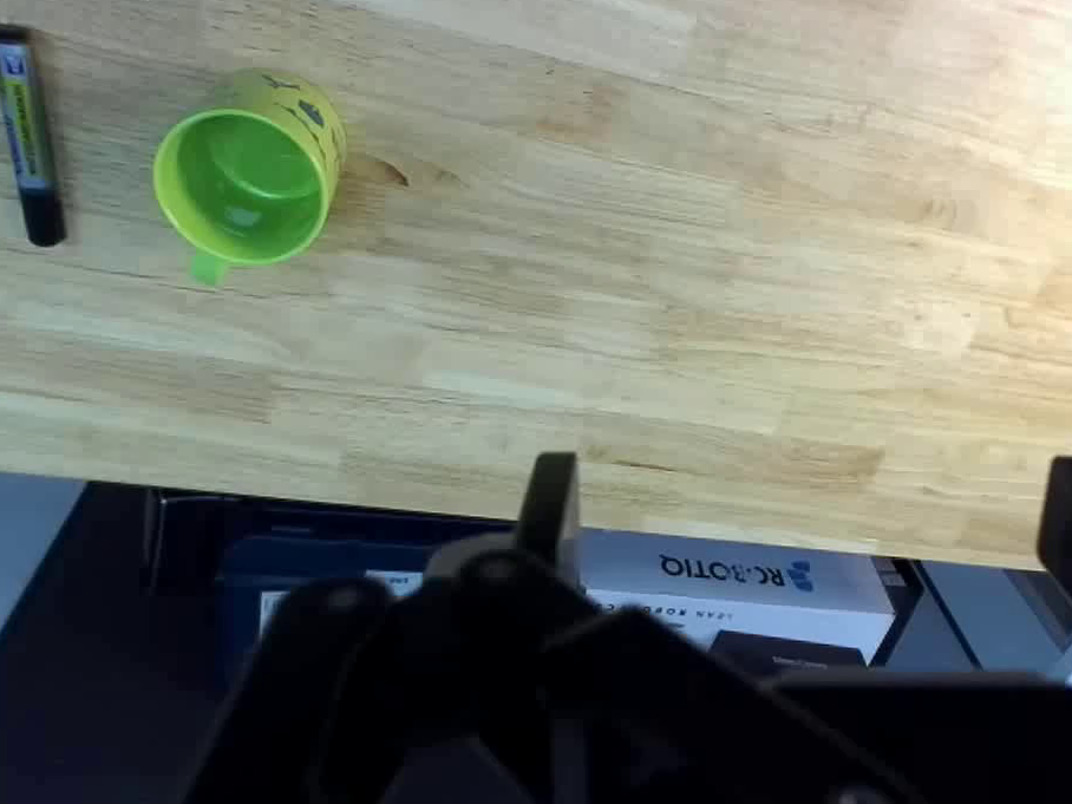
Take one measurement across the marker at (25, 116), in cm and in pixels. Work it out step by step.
Real size ≈ 12.9 cm
Endpoints: (7, 24), (52, 246)
Apparent size = sqrt((52 - 7)^2 + (246 - 24)^2) = 227 px
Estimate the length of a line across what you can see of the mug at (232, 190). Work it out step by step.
Real size ≈ 11.4 cm
Endpoints: (170, 224), (343, 130)
Apparent size = sqrt((343 - 170)^2 + (224 - 130)^2) = 197 px
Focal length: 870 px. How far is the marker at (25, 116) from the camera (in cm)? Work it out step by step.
Depth = focal length * real size / apparent size = 870 * 12.9 / 227 = 49.4 cm
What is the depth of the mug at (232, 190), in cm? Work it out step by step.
Depth = focal length * real size / apparent size = 870 * 11.4 / 197 = 50.3 cm
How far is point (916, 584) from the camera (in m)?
1.296
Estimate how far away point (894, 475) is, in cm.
80.0
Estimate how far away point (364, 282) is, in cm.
60.5
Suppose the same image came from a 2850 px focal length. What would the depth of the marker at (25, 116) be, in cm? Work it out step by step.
Depth = focal length * real size / apparent size = 2850 * 12.9 / 227 = 162.0 cm
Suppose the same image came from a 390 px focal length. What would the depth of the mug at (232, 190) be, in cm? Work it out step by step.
Depth = focal length * real size / apparent size = 390 * 11.4 / 197 = 22.6 cm
